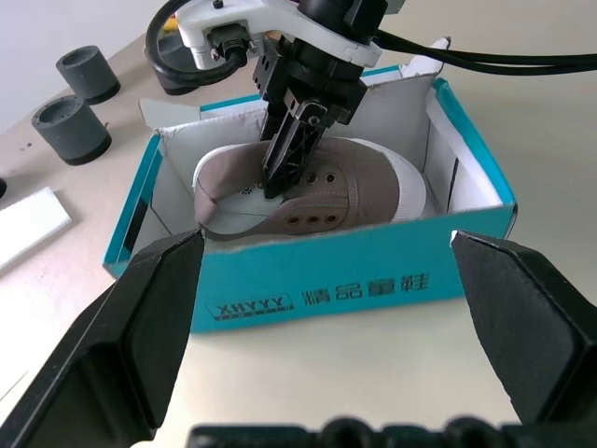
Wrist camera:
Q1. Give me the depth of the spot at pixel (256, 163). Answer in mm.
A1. Roughly 243 mm from the viewpoint.

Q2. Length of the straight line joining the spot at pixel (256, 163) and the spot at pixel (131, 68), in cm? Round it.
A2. approx 46 cm

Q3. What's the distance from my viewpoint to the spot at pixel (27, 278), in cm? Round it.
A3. Its depth is about 34 cm.

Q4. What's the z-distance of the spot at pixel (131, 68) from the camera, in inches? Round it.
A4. It's 23 in away.

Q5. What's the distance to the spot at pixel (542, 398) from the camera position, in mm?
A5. Maybe 67 mm.

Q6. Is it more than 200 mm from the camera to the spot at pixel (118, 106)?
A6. yes

